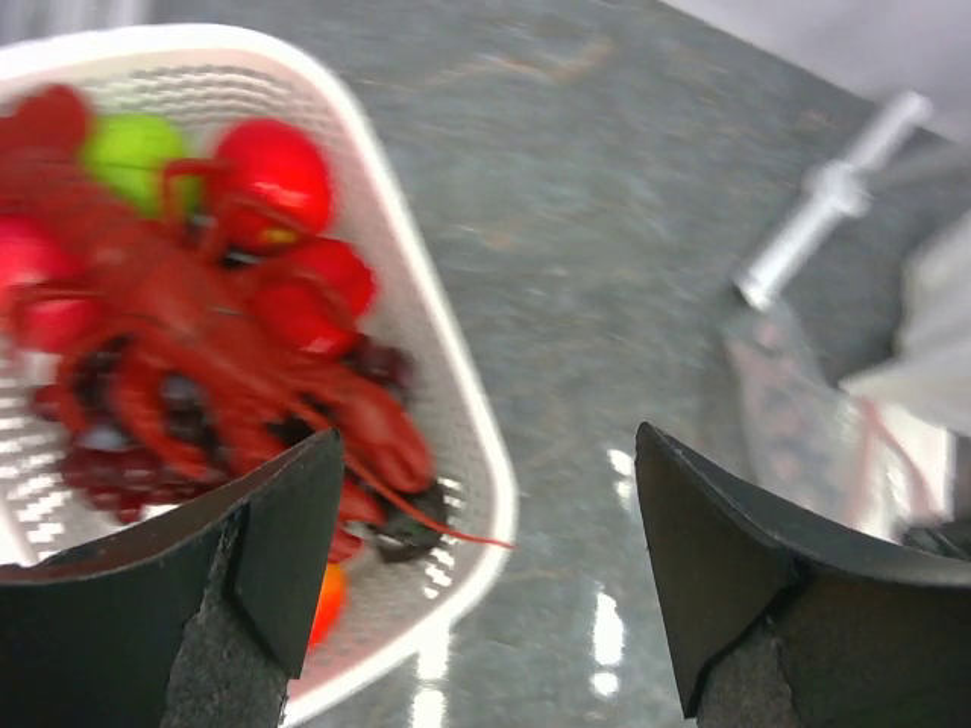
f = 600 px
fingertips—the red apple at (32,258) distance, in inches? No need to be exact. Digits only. 10
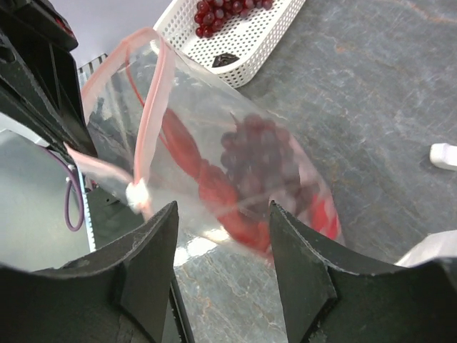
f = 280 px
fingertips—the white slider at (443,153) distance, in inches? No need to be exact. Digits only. 15
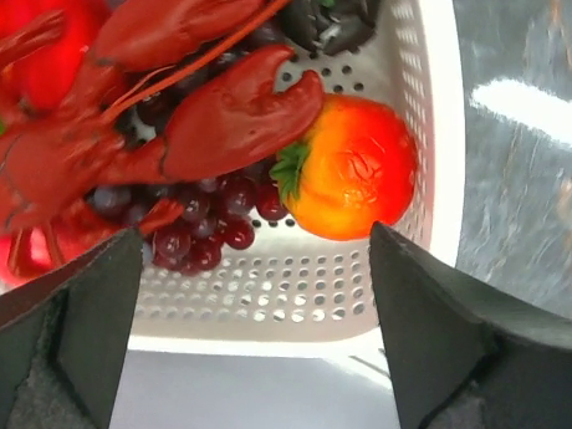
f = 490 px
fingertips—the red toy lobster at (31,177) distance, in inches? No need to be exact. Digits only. 6
